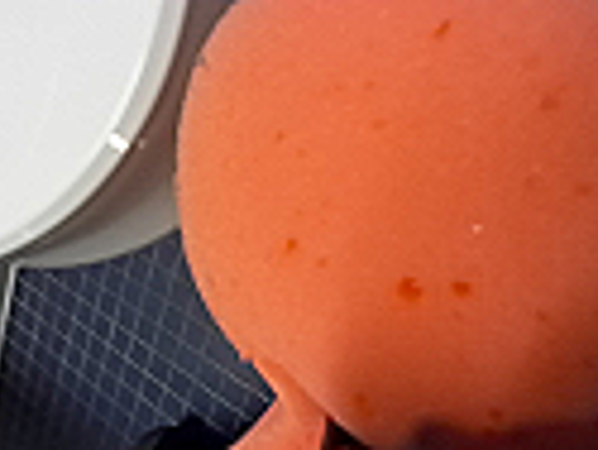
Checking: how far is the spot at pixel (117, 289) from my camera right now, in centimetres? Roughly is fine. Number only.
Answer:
81
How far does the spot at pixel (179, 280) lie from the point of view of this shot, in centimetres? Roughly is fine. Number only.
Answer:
73
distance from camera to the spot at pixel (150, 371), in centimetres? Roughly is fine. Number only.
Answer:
78
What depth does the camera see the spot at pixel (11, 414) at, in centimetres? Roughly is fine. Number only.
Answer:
97
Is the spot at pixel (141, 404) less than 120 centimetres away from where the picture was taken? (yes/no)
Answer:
Yes
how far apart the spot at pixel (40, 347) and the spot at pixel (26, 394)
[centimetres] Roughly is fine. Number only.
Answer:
13
